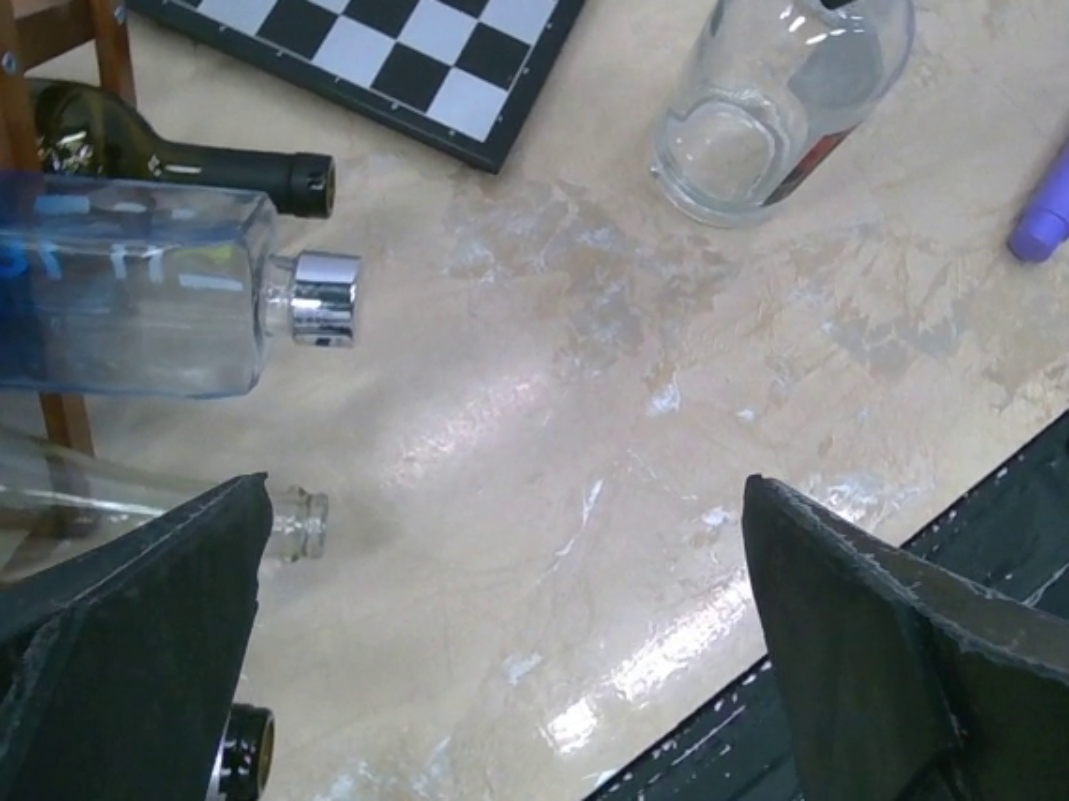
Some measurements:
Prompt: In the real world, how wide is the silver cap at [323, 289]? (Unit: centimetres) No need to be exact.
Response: 2 centimetres.

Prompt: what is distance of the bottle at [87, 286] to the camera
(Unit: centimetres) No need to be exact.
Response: 26 centimetres.

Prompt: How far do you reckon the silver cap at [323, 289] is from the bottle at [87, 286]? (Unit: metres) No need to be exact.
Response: 0.07 metres.

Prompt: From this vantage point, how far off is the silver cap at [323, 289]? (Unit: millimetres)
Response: 280 millimetres.

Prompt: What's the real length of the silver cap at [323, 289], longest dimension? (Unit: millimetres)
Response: 32 millimetres.

